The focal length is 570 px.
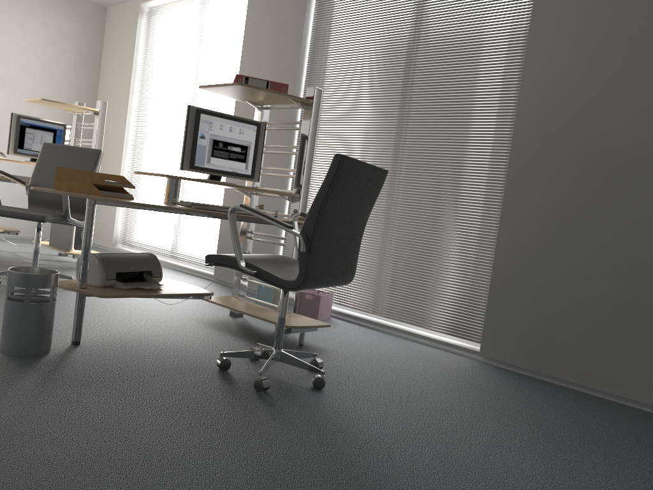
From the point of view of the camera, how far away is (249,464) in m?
1.75

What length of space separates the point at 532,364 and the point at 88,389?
2.48 m

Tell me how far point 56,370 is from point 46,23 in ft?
18.8

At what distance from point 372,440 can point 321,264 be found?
76 centimetres

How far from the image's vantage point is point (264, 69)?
5.11m

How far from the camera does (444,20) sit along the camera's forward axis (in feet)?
13.1

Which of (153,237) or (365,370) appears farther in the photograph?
(153,237)

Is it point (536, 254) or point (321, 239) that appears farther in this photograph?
point (536, 254)

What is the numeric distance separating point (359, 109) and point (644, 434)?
2.95 meters

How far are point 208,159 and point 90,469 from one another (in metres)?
2.10

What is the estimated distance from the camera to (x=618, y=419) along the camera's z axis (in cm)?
274

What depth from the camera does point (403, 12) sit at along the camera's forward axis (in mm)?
4220

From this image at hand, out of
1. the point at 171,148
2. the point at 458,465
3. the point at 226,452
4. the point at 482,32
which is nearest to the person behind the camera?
the point at 226,452

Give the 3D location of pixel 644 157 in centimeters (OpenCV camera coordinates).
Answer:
(171, -47, 305)

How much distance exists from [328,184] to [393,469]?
111cm

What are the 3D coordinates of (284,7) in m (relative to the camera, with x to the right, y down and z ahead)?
(-0.37, -2.09, 4.98)

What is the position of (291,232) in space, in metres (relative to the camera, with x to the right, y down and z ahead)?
(-0.14, -0.05, 2.34)

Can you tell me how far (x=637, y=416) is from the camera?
111 inches

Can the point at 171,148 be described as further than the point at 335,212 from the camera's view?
Yes

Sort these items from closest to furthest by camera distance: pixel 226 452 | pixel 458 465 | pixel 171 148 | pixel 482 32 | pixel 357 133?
pixel 226 452 → pixel 458 465 → pixel 482 32 → pixel 357 133 → pixel 171 148

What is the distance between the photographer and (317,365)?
285 cm

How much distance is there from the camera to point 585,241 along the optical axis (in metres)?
3.23

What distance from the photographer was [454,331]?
3820 mm
